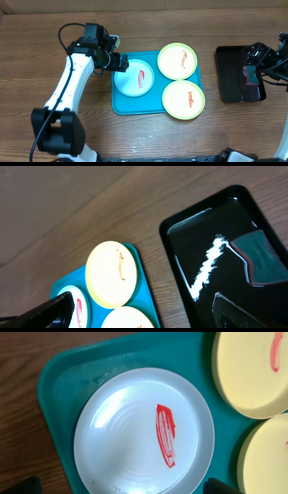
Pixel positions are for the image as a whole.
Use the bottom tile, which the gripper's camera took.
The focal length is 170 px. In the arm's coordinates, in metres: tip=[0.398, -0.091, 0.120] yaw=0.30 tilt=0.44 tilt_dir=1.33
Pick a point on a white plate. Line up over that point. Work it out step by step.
White plate: at (133, 446)
Where the gripper would land: (99, 444)
Error right in the picture ≈ 0.044 m
Error up in the picture ≈ -0.004 m
Picture right, in the arm's axes = (cos(yaw), sin(yaw)) = (cos(0.30), sin(0.30)) = (0.955, 0.296)
Picture up, in the arm's axes = (-sin(yaw), cos(yaw)) = (-0.296, 0.955)
Move = error right × picture right + error up × picture up = 0.044 × (0.955, 0.296) + (-0.004) × (-0.296, 0.955) = (0.043, 0.009) m
Target = tip + move = (0.398, -0.091) + (0.043, 0.009) = (0.441, -0.082) m
Distance to move = √(0.043² + 0.009²) = 0.044 m
Lined up before the move (within 0.02 m)? 0.044 ≥ 0.02, so no
